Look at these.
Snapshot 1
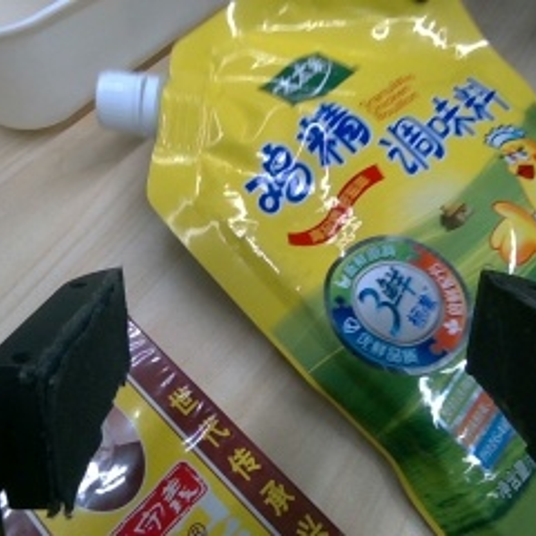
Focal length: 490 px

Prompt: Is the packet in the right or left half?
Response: Left

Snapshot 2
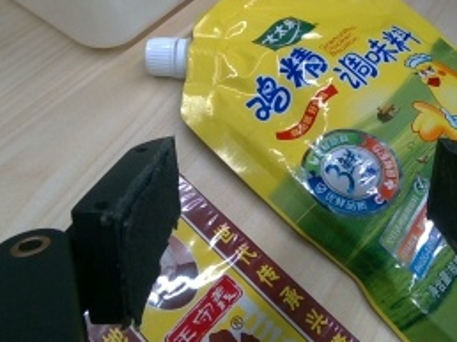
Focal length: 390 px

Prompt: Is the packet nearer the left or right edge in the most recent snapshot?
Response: Right

